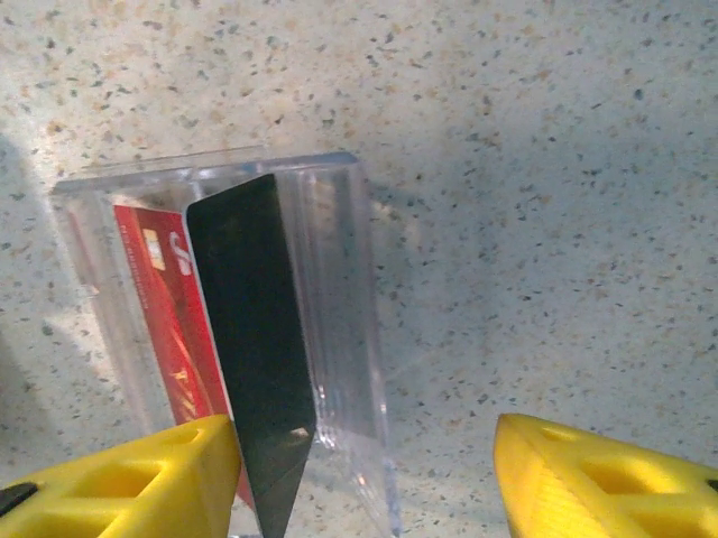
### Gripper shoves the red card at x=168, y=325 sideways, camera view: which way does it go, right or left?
Left

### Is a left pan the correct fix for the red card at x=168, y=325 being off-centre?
Yes

